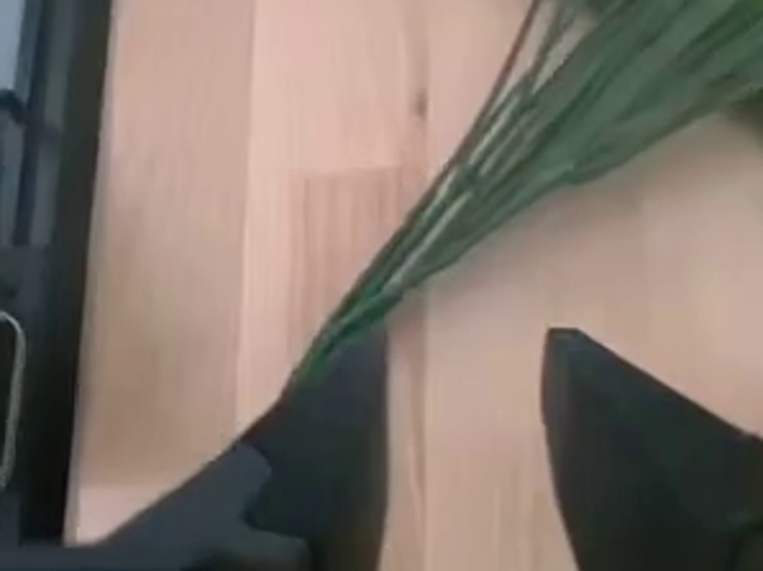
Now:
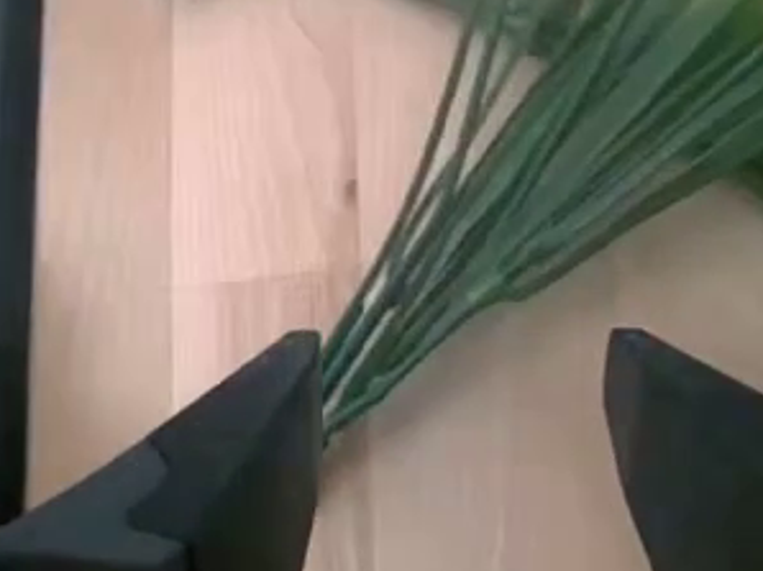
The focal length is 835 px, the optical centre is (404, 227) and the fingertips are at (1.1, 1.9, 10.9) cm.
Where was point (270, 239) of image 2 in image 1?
[344, 140]
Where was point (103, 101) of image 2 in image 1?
[183, 17]
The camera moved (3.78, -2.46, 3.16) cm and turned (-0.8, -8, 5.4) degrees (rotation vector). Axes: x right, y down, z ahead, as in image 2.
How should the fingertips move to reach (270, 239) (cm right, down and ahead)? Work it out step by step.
Match in image 1: (344, 140)
Lens distortion: small
Without the rotation = (344, 140) rotated by (0.8, 8, -5.4) degrees = (452, 129)
Parallax in x = 452 − 270 = 182 px
Pixels from centre = 452 − 404 = 48 px
Depth = (focal length × move right − pixels from centre × move ahead) / parallax = (835 × 3.78 − 48 × 3.16) / 182 = (3156.3 − 151.68) / 182 = 3004.62 / 182 = 16.5 cm
Right of the camera = (x − centre x) × depth / focal length = (270 − 404) × 16.5 / 835 = -2.6 cm
Down from the camera = (y − centre y) × depth / focal length = (239 − 227) × 16.5 / 835 = 0.2 cm
Offset = (right, down, depth) − fingertips = (-2.6, 0.2, 16.5) − (1.1, 1.9, 10.9) = (-3.7, -1.7, 5.6) cm
Between the fingers? no
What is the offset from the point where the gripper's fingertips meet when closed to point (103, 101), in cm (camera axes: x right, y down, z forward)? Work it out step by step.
Match in image 1: (183, 17)
Lens distortion: small
Without the rotation = (183, 17) rotated by (0.8, 8, -5.4) degrees = (285, 26)
Parallax in x = 285 − 103 = 182 px
Pixels from centre = 285 − 404 = -119 px
Depth = (focal length × move right − pixels from centre × move ahead) / parallax = (835 × 3.78 − (-119) × 3.16) / 182 = (3156.3 − (-376.04)) / 182 = 3532.34 / 182 = 19.4 cm
Right of the camera = (x − centre x) × depth / focal length = (103 − 404) × 19.4 / 835 = -7.0 cm
Down from the camera = (y − centre y) × depth / focal length = (101 − 227) × 19.4 / 835 = -2.9 cm
Offset = (right, down, depth) − fingertips = (-7.0, -2.9, 19.4) − (1.1, 1.9, 10.9) = (-8.1, -4.8, 8.5) cm
Between the fingers? no
